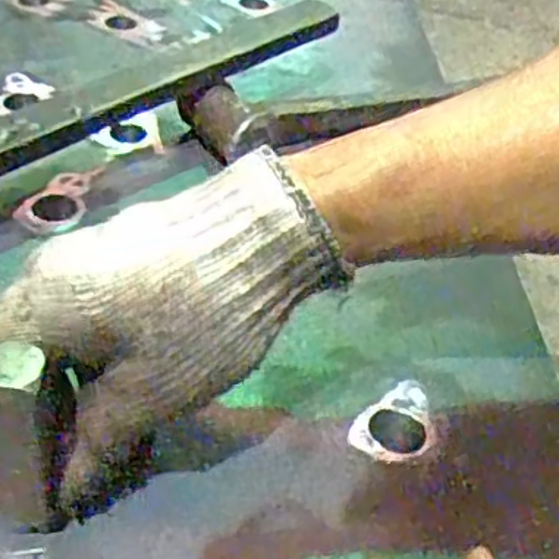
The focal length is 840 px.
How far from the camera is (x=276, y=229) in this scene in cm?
28.0

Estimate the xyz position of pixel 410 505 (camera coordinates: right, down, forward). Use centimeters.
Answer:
(5.1, 9.0, 33.2)

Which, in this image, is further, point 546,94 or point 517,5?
point 517,5

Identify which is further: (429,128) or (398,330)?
(398,330)

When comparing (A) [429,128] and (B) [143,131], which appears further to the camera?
(B) [143,131]

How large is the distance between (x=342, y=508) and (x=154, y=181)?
0.229 meters

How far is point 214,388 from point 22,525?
94mm

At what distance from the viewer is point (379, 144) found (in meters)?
0.296

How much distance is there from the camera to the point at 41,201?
0.450 meters

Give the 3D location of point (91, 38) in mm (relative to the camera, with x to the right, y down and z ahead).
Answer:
(-136, -174, 604)

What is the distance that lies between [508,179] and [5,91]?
359 millimetres

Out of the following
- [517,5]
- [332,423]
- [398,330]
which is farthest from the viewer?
[517,5]

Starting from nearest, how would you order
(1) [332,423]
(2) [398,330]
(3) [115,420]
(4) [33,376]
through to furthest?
(4) [33,376]
(3) [115,420]
(1) [332,423]
(2) [398,330]

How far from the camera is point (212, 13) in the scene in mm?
658

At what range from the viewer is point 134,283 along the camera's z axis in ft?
0.870

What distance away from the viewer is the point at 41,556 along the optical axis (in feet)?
0.959

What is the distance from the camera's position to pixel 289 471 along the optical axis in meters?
0.338

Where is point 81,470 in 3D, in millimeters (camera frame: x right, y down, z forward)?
(-70, 67, 288)

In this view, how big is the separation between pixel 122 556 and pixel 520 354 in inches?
8.46

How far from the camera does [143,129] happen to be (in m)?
0.513

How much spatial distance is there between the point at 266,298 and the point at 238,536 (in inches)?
3.78

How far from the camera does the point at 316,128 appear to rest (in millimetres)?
510

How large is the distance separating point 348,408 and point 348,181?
0.122 metres
